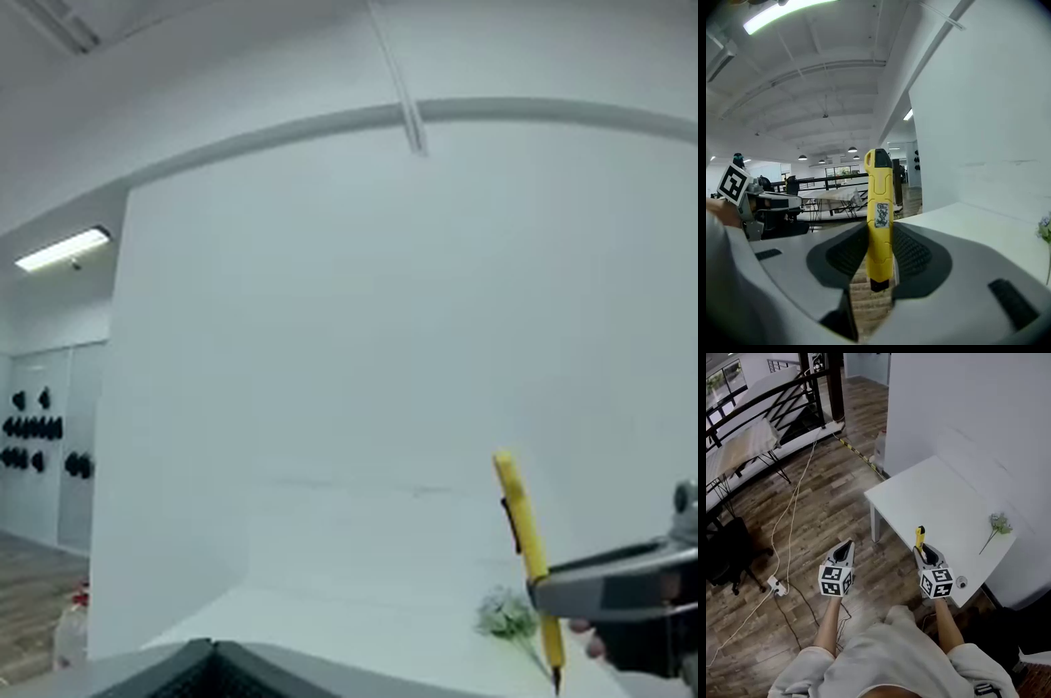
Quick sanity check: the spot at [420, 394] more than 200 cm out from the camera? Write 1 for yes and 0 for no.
0
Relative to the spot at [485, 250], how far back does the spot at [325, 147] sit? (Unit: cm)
18.3 cm.
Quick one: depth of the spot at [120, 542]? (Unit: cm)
91.6 cm.
